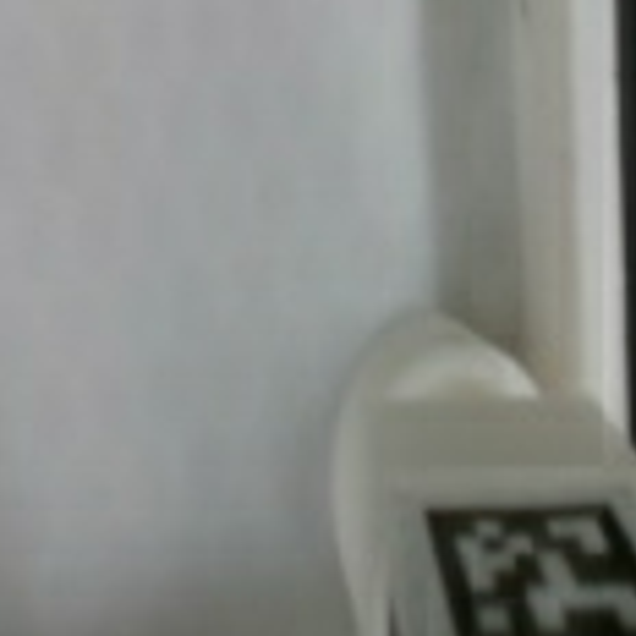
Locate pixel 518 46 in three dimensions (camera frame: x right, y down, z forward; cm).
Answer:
(3.5, -2.7, 15.3)

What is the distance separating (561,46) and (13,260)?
3.81 inches

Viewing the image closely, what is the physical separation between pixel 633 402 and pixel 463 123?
0.143 feet

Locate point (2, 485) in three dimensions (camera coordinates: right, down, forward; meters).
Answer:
(-0.054, 0.016, 0.147)

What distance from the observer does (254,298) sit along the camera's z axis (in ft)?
0.493

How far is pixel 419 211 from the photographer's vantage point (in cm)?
15.2

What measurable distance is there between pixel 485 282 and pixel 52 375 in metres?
0.076

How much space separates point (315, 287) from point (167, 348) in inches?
1.04

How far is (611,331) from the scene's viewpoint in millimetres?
134

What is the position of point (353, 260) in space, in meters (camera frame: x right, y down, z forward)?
(0.006, -0.006, 0.152)

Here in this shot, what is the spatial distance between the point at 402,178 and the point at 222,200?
3.2cm

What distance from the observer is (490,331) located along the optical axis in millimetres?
155

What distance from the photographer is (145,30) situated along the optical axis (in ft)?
0.480

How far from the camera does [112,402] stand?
14.8 cm

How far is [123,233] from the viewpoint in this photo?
147 millimetres

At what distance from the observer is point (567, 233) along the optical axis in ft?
0.477

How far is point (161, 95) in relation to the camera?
147 millimetres
